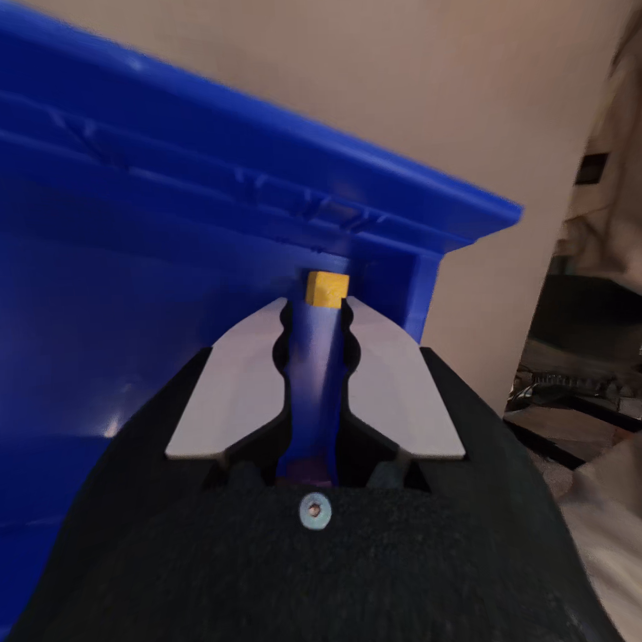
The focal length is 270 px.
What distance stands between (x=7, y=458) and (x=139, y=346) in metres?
0.09

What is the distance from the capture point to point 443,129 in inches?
7.39

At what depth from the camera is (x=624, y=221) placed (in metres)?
0.31

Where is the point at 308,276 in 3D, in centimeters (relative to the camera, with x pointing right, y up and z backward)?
(-0.8, 2.7, -16.8)

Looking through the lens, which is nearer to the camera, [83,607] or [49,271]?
[83,607]

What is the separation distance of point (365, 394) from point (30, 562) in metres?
0.20

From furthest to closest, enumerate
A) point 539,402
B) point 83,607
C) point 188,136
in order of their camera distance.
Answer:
point 539,402, point 188,136, point 83,607

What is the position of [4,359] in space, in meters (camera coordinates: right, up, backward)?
(-0.162, -0.020, -0.138)

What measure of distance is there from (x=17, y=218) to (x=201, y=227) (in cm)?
8.2

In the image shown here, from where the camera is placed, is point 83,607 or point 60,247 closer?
point 83,607

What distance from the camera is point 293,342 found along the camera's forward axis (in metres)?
0.18

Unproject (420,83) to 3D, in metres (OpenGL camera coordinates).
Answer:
(0.064, 0.154, -0.178)

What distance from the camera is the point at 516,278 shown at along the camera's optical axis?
0.752 feet

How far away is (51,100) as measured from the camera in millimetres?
67

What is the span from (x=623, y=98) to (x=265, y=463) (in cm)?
52.0

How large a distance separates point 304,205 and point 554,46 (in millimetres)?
255

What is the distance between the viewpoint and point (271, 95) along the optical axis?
0.508 feet

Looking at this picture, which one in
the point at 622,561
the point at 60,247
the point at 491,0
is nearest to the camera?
the point at 60,247

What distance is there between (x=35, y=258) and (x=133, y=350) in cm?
6.3

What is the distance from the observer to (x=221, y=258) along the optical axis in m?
0.16

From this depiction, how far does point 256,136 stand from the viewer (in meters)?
0.07

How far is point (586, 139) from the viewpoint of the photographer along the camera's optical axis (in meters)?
0.22
